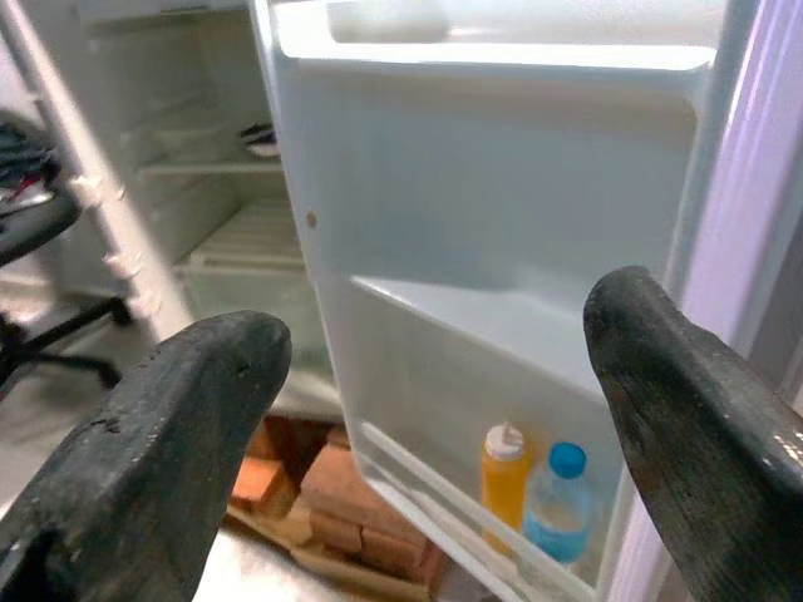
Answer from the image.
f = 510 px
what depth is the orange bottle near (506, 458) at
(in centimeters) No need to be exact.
Maybe 49 cm.
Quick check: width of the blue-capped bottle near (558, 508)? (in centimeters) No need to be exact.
Something like 6 cm.
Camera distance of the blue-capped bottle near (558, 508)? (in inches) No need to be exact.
Depth: 18 in.
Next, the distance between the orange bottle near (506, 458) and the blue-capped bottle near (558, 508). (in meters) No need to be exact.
About 0.07 m, straight-line.
